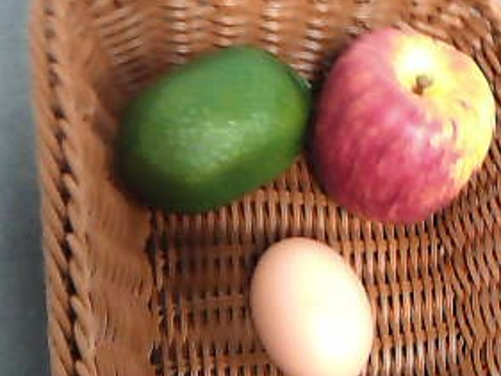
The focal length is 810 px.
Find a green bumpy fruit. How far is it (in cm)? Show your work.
Location: (214, 127)
Endpoints: (123, 177), (306, 81)
Size in the image = sqrt((306 - 123)^2 + (177 - 81)^2) = 207 px
Physical size: about 8.1 cm
Depth = focal length * physical size / size in the image = 810 * 8.1 / 207 = 31.7 cm
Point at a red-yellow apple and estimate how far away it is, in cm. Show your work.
Location: (405, 109)
Endpoints: (372, 218), (432, 37)
Size in the image = sqrt((432 - 372)^2 + (218 - 37)^2) = 191 px
Physical size: about 7.6 cm
Depth = focal length * physical size / size in the image = 810 * 7.6 / 191 = 32.2 cm
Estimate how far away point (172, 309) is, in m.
0.318
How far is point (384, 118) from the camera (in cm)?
29.8
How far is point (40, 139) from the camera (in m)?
0.274
